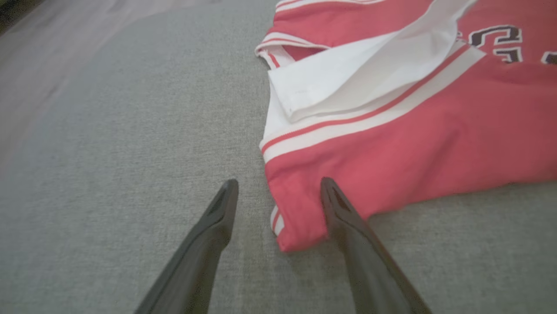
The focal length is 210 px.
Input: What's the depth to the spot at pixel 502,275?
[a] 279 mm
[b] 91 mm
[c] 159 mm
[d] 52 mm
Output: [b]
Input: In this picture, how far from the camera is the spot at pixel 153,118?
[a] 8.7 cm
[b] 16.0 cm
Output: [b]
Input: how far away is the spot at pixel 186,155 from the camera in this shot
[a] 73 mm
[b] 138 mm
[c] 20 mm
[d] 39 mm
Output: [b]
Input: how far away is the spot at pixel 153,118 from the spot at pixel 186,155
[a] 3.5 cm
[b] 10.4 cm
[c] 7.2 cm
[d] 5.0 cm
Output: [d]
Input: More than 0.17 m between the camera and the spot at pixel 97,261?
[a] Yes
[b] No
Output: [b]
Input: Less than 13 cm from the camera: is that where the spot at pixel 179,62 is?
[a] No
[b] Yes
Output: [a]
